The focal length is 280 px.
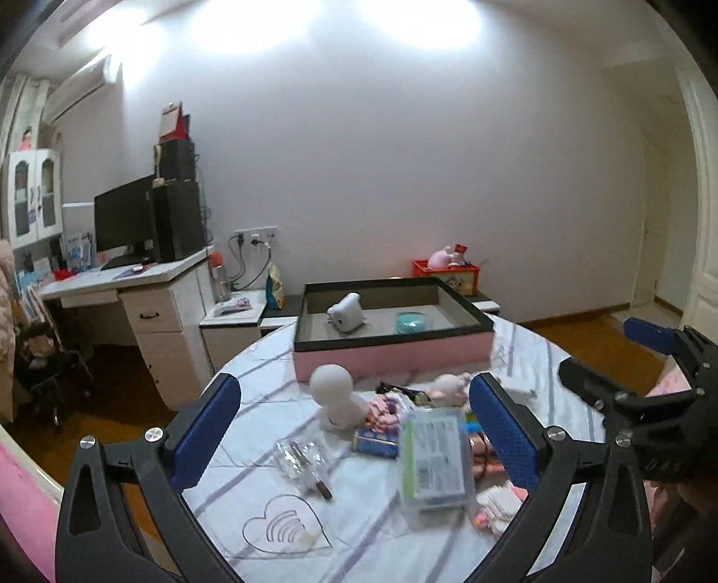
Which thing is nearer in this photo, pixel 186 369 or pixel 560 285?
pixel 186 369

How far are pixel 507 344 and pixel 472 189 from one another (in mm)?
1324

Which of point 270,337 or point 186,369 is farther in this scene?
point 186,369

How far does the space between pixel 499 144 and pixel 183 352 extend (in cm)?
204.0

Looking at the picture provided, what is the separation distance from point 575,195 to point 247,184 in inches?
88.65

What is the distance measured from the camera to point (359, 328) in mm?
482

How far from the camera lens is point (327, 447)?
245mm

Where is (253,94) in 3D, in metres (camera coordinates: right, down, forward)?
(-0.536, -1.085, 1.129)

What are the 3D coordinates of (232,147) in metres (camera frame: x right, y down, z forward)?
(-0.641, -0.791, 1.224)

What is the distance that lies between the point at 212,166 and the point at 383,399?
1487mm

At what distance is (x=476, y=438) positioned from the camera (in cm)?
19.9

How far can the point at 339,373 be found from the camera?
26.6 centimetres

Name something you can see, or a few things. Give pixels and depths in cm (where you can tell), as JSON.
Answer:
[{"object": "clear labelled box", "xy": [433, 462]}, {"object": "monitor", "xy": [125, 220], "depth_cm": 111.6}, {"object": "white plug adapter", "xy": [345, 316], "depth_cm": 45.4}, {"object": "pink tray", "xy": [390, 354], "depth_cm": 34.9}, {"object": "clear shell", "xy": [413, 321]}]

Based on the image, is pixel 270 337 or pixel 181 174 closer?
pixel 270 337

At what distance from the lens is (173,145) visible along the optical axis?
944mm

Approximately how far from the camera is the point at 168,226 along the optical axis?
101.6 cm

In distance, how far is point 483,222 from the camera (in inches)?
59.15

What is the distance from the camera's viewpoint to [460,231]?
1510mm
